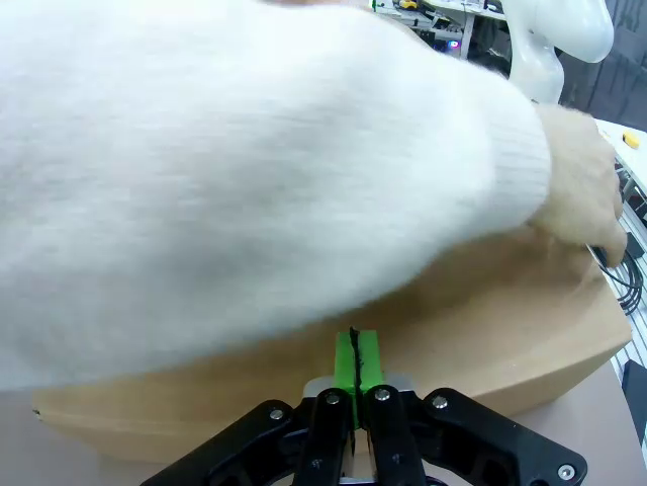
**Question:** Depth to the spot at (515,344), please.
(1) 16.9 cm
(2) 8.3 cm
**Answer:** 1

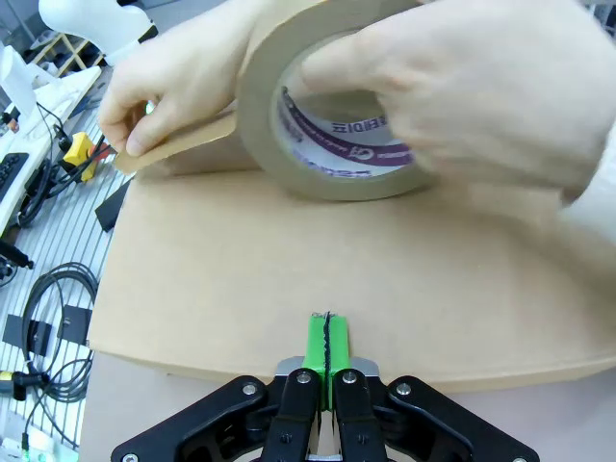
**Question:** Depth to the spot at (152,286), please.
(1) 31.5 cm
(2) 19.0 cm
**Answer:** 2

